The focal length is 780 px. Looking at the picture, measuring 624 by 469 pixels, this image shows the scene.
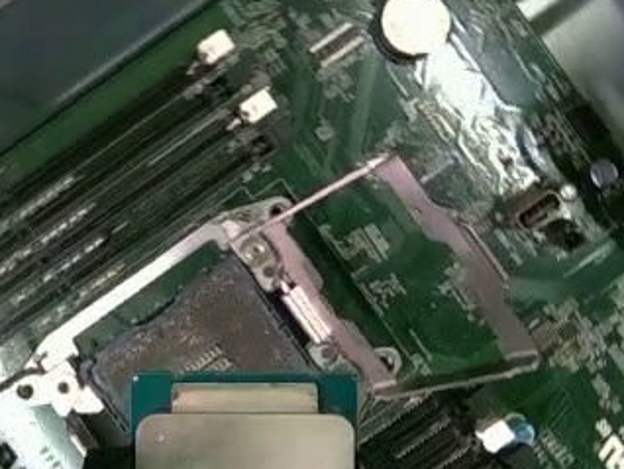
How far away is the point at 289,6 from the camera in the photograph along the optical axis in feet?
0.77

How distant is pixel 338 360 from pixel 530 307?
62 mm

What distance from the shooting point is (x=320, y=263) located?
0.24 m

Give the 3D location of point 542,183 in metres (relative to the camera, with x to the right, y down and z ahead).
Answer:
(0.069, -0.016, 0.248)

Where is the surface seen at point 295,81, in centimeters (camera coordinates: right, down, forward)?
(-0.5, -4.7, 23.6)

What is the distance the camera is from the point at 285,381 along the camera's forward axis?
0.533 feet

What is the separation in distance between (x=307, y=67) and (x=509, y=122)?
64 millimetres

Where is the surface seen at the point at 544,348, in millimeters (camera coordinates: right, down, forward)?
(69, 34, 251)

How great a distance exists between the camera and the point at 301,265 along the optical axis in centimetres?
22.5

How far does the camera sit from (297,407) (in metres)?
0.16

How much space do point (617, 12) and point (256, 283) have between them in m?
0.15

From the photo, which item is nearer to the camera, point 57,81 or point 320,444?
point 320,444

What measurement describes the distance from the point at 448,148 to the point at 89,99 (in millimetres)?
110

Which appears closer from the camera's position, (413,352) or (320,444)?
(320,444)

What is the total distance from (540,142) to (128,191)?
0.13m

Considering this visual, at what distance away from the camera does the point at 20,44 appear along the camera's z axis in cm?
15.3

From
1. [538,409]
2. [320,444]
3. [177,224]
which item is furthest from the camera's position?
[538,409]

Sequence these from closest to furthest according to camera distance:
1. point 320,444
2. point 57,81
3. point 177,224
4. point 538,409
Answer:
point 320,444
point 57,81
point 177,224
point 538,409

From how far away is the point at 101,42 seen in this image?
19.5 cm

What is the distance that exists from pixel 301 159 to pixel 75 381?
3.72 inches

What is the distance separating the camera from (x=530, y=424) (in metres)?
0.25

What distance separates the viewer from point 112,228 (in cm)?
23.1
